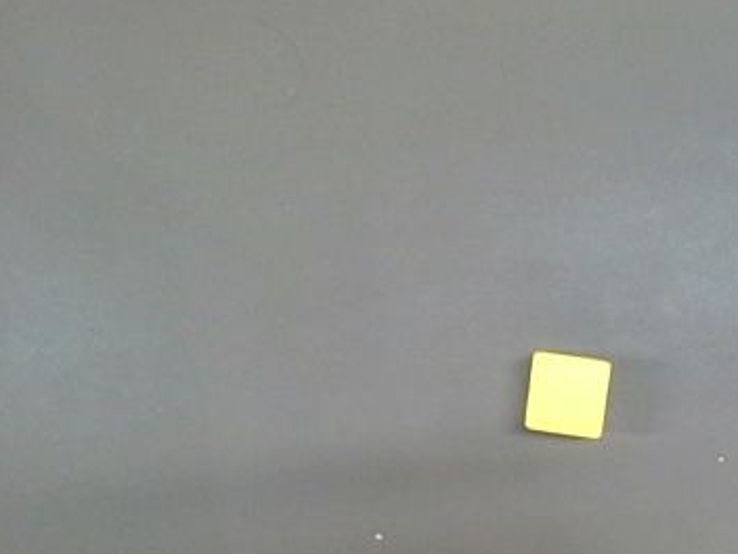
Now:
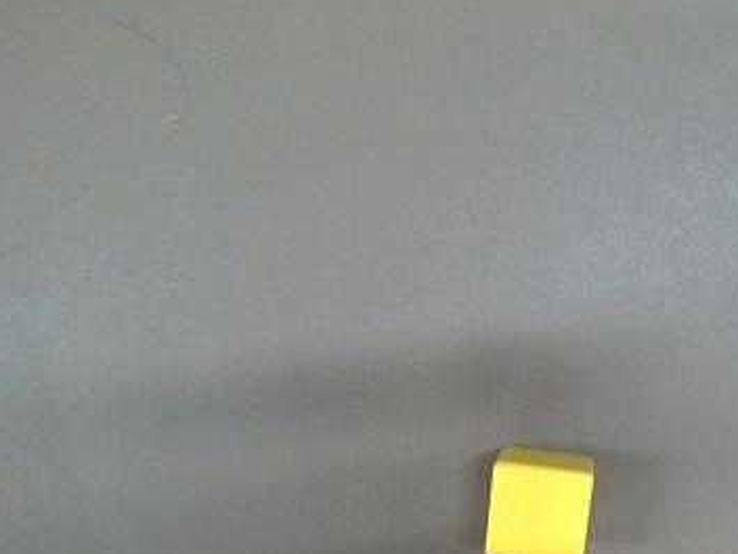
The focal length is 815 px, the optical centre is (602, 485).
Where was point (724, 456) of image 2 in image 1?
[715, 363]
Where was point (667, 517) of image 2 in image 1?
[669, 413]
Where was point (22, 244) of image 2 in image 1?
[170, 188]
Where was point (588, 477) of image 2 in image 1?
[606, 372]
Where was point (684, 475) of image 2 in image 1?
[683, 378]
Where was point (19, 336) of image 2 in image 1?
[163, 260]
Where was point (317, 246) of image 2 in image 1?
[397, 191]
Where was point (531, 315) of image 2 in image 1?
[562, 247]
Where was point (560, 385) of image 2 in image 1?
[585, 303]
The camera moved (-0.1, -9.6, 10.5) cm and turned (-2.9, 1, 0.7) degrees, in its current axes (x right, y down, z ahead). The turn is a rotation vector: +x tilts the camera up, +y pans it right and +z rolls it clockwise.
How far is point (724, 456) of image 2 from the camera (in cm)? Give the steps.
Same point in image 1: (715, 363)
Lens distortion: small
Without the rotation = (715, 363) rotated by (2.9, -1, -0.7) degrees = (700, 319)
Shift in y = 319 − 456 = -137 px
Pixels from centre = 319 − 485 = -166 px
Depth = (focal length × move down − pixels from centre × move ahead) / shift = (815 × (-9.6) − (-166) × 10.5) / (-137) = (-7824 − (-1743)) / (-137) = -6081 / (-137) = 44.4 cm
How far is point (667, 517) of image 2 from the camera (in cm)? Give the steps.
Same point in image 1: (669, 413)
Lens distortion: small
Without the rotation = (669, 413) rotated by (2.9, -1, -0.7) degrees = (654, 371)
Shift in y = 371 − 517 = -146 px
Pixels from centre = 371 − 485 = -114 px
Depth = (focal length × move down − pixels from centre × move ahead) / shift = (815 × (-9.6) − (-114) × 10.5) / (-146) = (-7824 − (-1197)) / (-146) = -6627 / (-146) = 45.4 cm
